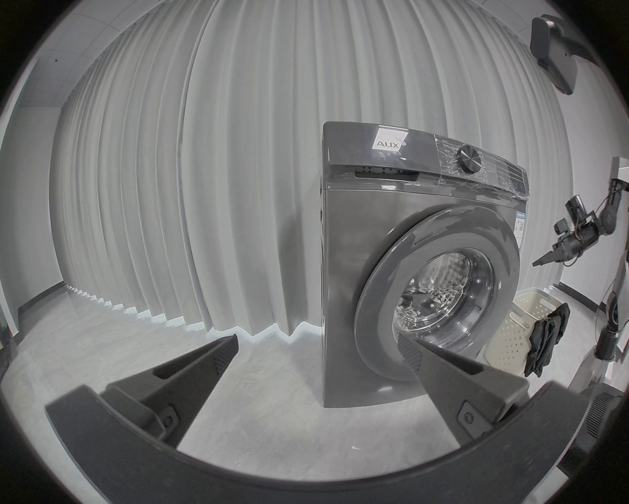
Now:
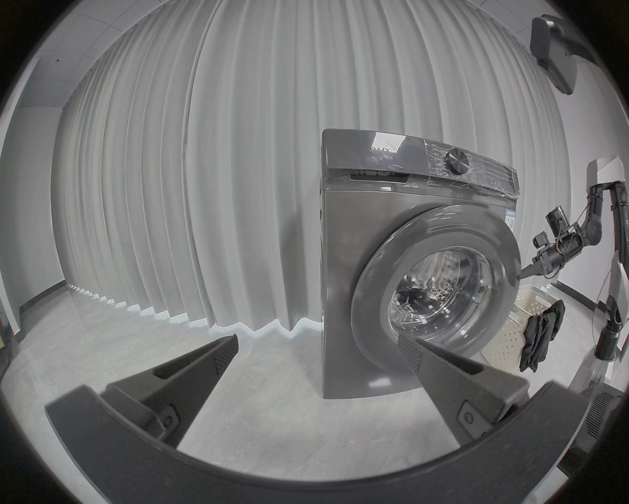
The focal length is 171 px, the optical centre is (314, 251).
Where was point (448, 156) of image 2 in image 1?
[460, 153]
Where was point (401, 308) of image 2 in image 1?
[404, 313]
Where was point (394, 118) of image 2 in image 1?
[397, 116]
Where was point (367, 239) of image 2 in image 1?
[373, 243]
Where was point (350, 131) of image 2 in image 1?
[353, 124]
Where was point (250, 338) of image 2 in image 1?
[248, 343]
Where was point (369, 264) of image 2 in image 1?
[375, 271]
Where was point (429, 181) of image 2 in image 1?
[441, 180]
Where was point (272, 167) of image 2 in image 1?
[269, 166]
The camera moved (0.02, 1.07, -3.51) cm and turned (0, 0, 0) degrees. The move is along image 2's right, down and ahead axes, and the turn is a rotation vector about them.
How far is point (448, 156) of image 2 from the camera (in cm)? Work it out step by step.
Match in image 1: (460, 153)
Lens distortion: too large to triangulate
Depth: about 28.0 cm
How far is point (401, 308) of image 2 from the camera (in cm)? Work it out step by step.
Match in image 1: (404, 313)
Lens distortion: too large to triangulate
Depth: about 48.2 cm
